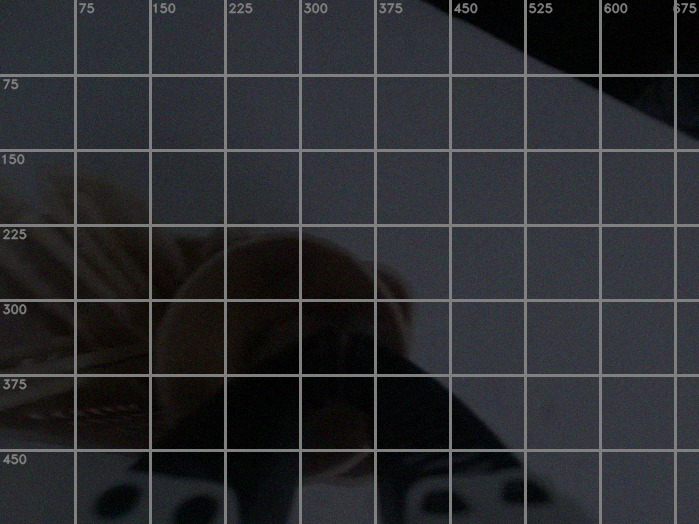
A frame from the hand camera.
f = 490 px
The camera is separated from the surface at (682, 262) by 0.348 m.
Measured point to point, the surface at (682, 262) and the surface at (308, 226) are 0.263 m apart.
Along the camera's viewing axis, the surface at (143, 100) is 0.349 m out.
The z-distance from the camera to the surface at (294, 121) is 0.353 m.
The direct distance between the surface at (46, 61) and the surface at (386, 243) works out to 0.275 m.
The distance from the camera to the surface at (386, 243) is 0.337 m.
